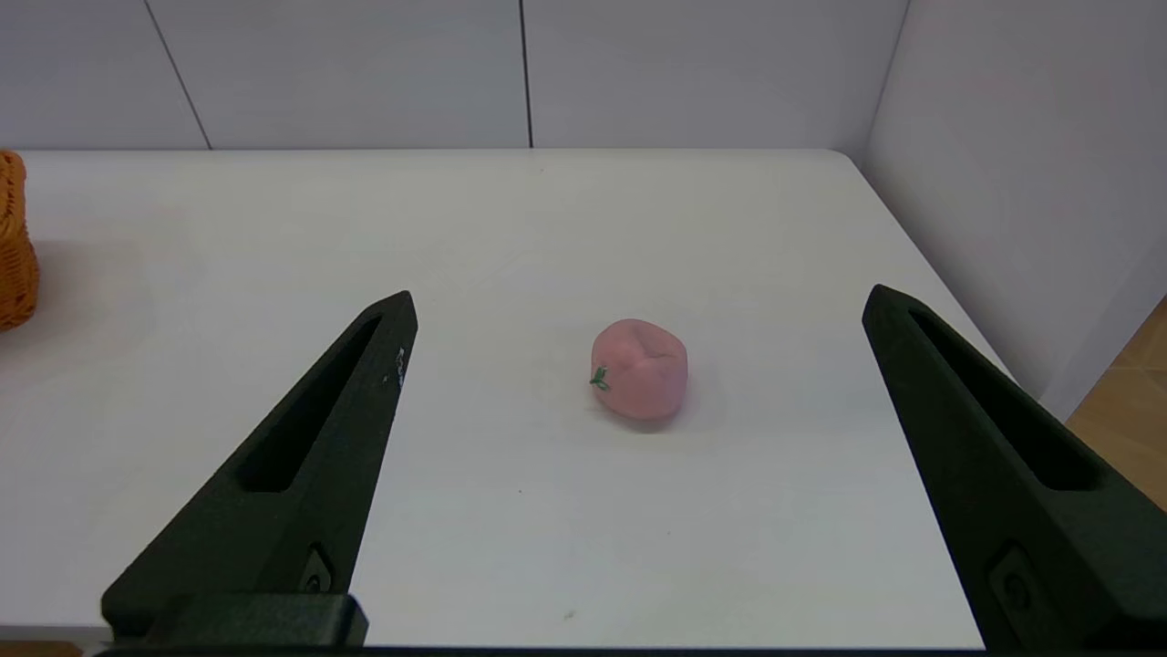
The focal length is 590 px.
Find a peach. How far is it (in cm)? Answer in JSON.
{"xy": [638, 370], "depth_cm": 30.7}
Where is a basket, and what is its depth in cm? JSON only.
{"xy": [14, 241], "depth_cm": 40.0}
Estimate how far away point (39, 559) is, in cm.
27.4
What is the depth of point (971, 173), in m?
0.46
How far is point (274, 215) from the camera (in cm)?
54.5
